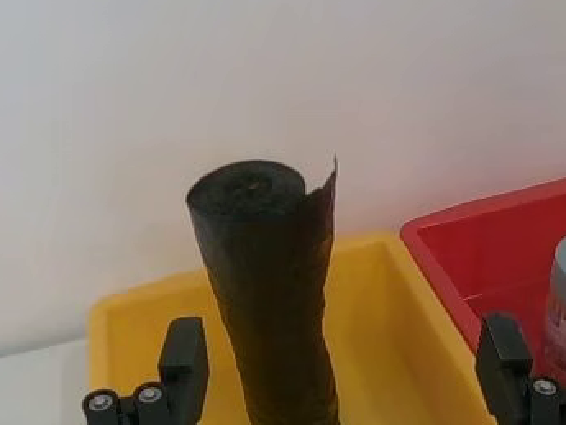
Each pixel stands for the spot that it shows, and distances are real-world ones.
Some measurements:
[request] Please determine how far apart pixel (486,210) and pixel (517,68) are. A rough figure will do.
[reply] 0.10 m
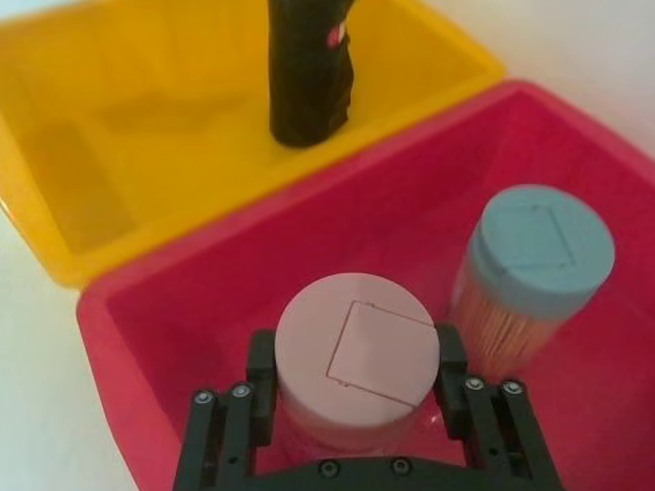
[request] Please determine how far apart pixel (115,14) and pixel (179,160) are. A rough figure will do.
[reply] 0.09 m
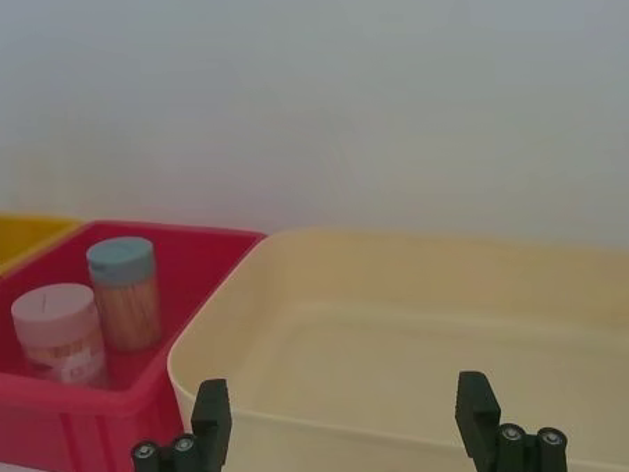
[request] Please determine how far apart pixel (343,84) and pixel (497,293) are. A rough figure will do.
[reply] 0.23 m
